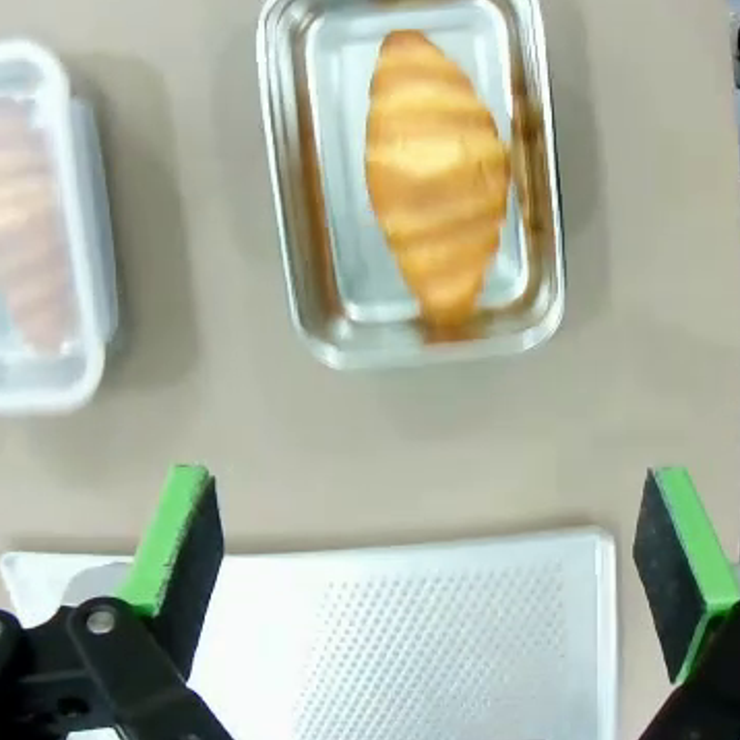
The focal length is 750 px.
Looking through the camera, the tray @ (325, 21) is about 368 mm away.
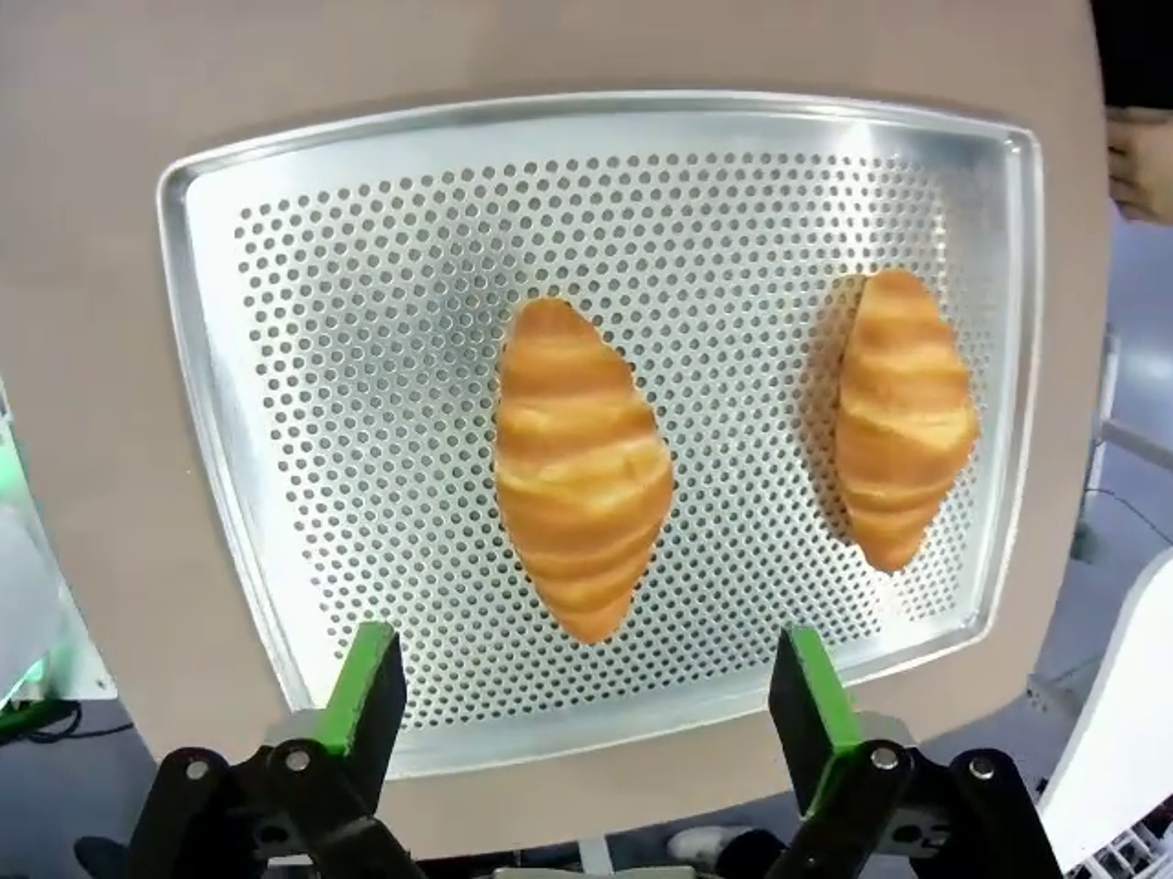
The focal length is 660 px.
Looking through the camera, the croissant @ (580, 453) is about 233 mm away.
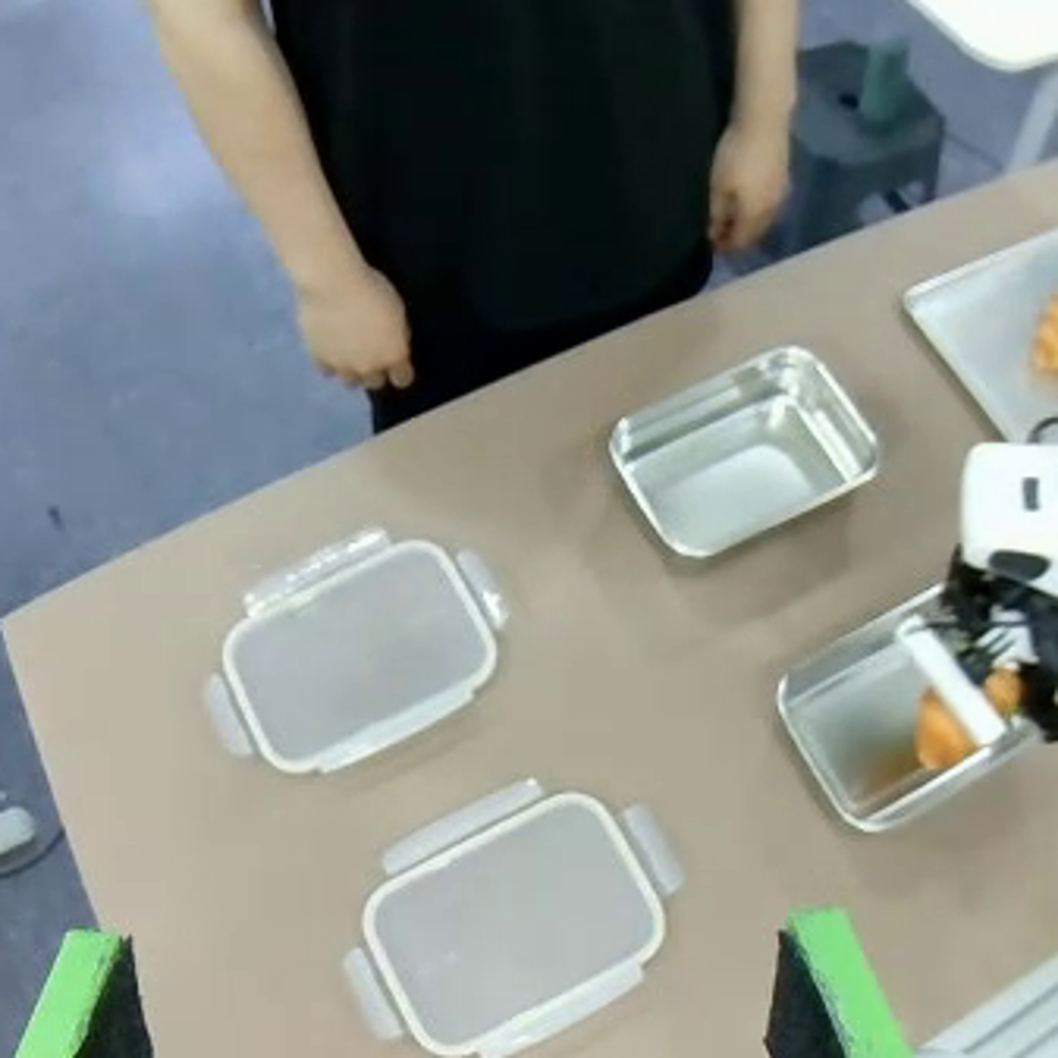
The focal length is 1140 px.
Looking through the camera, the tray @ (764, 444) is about 877 mm away.
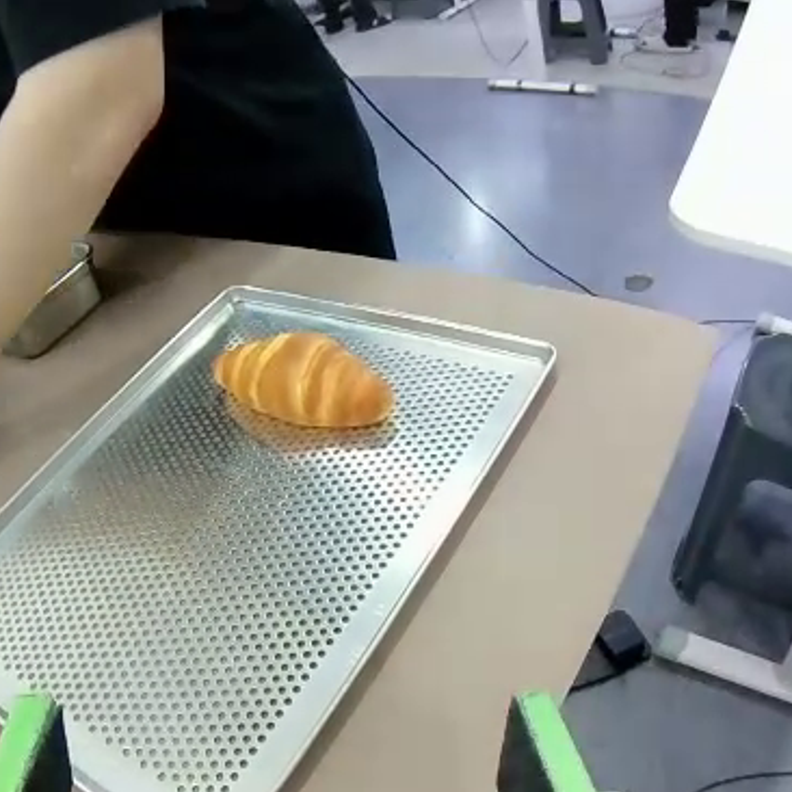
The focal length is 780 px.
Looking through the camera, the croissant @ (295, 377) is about 519 mm away.
